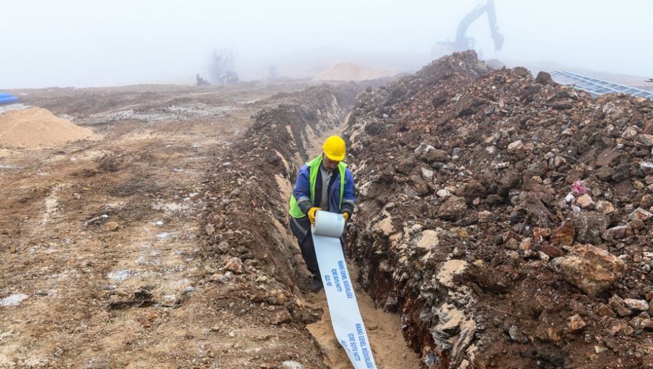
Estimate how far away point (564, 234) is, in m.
3.40
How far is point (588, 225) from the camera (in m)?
3.37
